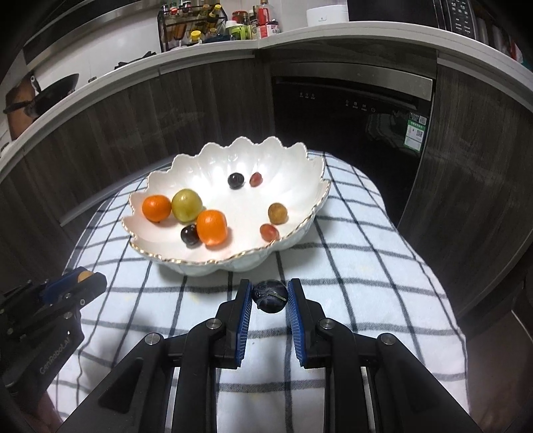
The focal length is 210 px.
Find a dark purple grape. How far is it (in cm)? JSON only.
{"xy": [269, 296], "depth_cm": 10.8}
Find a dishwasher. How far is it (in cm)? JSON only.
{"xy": [350, 116], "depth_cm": 46.6}
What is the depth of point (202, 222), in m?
0.235
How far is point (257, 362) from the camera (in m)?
0.156
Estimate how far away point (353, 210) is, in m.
0.285
